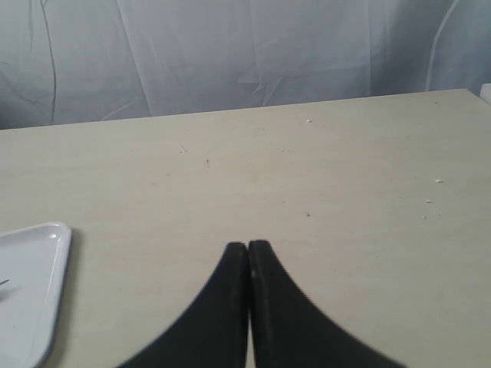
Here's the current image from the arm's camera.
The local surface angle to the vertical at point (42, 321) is 62 deg.
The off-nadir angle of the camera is 56 deg.
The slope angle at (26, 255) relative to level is 0 deg.
